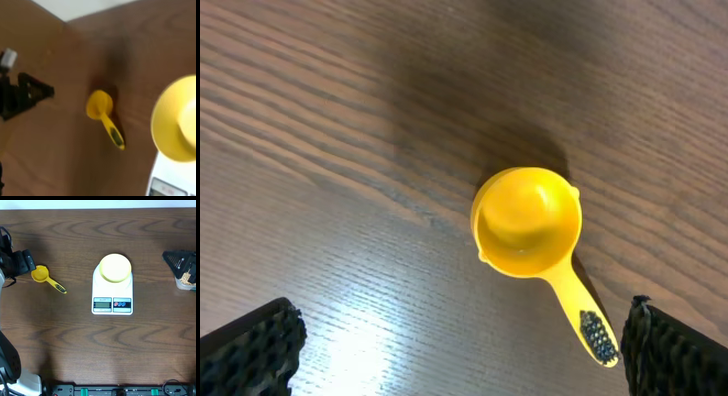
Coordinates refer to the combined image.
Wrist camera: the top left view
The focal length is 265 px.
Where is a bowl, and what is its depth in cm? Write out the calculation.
Pixel: (191, 115)
Edge pixels: (190, 75), (190, 161)
Size in the image = 161 - 75 = 86 px
Physical size ~ 11.6 cm
Distance from the camera = focal length * physical size / size in the image = 265 * 11.6 / 86 = 35.7 cm
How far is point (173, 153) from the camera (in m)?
0.356
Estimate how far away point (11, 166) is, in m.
0.844
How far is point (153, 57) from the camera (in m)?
0.589
